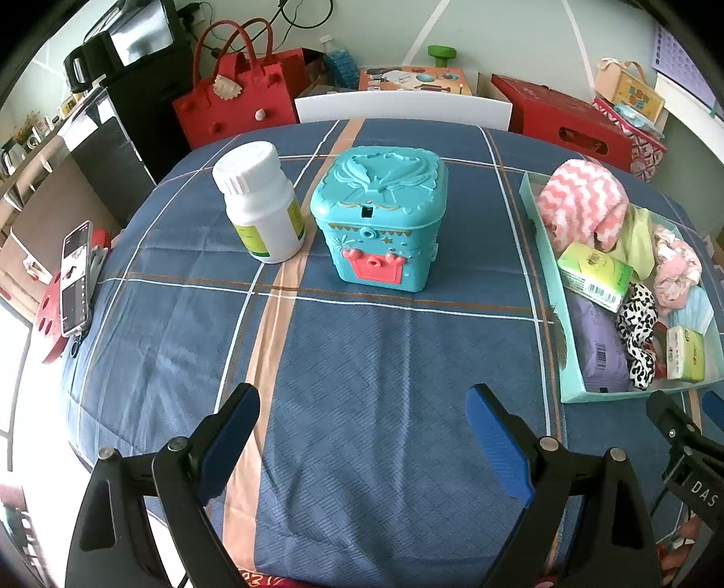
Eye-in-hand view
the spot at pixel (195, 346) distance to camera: 20.6 cm
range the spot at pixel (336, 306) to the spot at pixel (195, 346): 12.7 cm
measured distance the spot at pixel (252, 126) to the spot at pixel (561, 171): 56.8 cm
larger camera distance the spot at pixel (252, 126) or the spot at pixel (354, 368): the spot at pixel (252, 126)
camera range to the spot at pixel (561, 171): 20.1 cm
